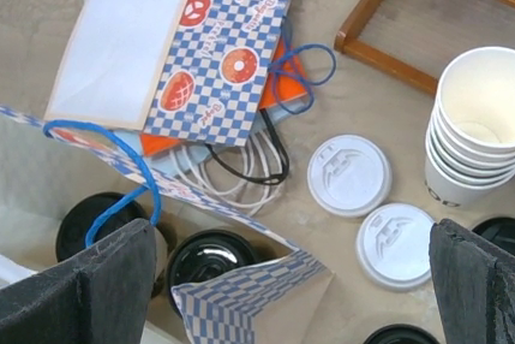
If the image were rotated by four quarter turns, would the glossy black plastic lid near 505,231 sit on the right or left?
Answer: right
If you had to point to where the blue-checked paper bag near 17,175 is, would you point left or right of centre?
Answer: left
